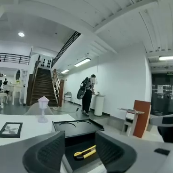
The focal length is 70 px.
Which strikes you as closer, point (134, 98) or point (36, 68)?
point (134, 98)

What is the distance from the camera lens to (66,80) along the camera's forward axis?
6.081m

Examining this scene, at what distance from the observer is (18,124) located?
0.949 feet

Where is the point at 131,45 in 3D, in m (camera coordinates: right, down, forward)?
(1.640, -1.524, 2.264)

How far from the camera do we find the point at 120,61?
256.1 centimetres

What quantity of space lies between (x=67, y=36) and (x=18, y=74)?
200.52 inches

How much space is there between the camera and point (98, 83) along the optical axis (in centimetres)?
324.6

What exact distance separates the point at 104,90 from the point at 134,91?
3.927ft

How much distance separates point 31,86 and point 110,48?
11.151 feet

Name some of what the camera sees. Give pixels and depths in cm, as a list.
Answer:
- knife [85,153]: 19.4 cm
- box [75,128]: 31.2 cm

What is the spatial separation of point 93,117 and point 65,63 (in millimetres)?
3616

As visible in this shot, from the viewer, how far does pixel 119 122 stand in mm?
2118

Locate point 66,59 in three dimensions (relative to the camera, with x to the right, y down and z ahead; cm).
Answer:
(-104.4, -150.0, 374.2)

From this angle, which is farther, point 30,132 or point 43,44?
point 43,44

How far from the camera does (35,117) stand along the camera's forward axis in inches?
18.94

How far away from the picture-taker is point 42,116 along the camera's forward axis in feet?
1.433

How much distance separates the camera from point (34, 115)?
50.5 cm

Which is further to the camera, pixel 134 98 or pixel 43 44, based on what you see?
pixel 43 44
